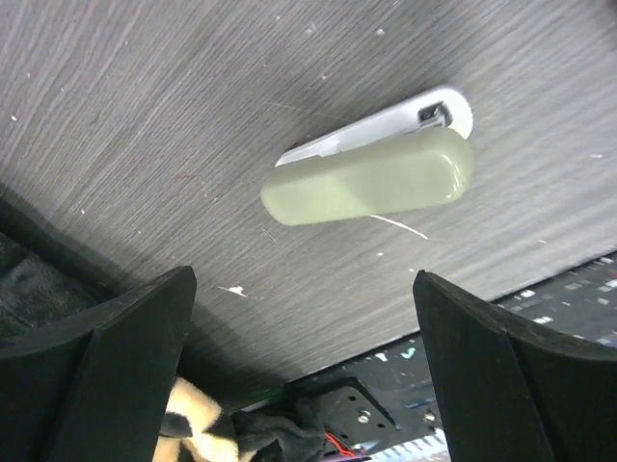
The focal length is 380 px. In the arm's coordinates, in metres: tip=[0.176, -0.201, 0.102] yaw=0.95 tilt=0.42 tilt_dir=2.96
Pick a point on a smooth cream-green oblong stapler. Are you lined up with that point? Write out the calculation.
Smooth cream-green oblong stapler: at (401, 159)
Where the gripper would land: (322, 219)
Gap right in the picture ~ 0.035 m
Gap up in the picture ~ 0.039 m
Picture right, in the arm's axes = (cos(yaw), sin(yaw)) = (cos(0.95), sin(0.95)) = (0.582, 0.813)
Picture up, in the arm's axes = (-sin(yaw), cos(yaw)) = (-0.813, 0.582)
Move = gap right * picture right + gap up * picture up = 0.035 * (0.582, 0.813) + 0.039 * (-0.813, 0.582) = (-0.011, 0.051) m
Target = tip + move = (0.176, -0.201) + (-0.011, 0.051) = (0.165, -0.150) m
Length of the move = sqrt((-0.011)**2 + 0.051**2) = 0.052 m
Lined up (within 0.02 m)? 0.052 >= 0.02, so no
